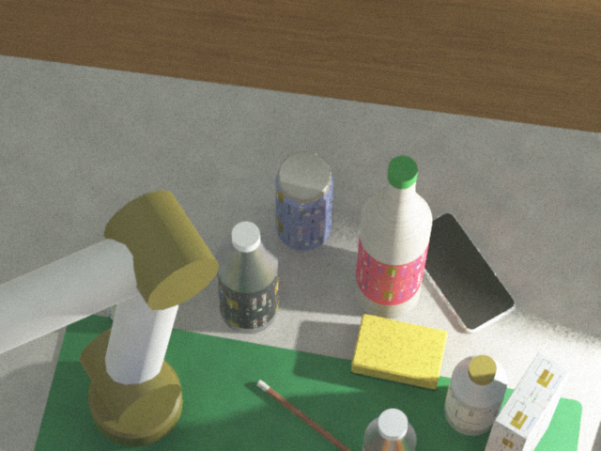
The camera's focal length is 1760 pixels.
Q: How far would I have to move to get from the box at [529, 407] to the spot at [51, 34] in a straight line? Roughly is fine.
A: Approx. 173 cm
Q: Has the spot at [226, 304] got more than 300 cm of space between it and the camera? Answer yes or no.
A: No
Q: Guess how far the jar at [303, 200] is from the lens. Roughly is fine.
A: Approx. 195 cm
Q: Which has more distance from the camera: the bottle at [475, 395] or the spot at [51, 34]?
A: The spot at [51, 34]
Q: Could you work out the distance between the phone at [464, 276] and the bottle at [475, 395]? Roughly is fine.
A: Approx. 21 cm
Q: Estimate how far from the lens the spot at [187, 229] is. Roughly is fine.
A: Approx. 166 cm
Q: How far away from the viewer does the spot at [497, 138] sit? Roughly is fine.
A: Approx. 214 cm
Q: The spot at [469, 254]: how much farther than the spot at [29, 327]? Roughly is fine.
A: Approx. 40 cm
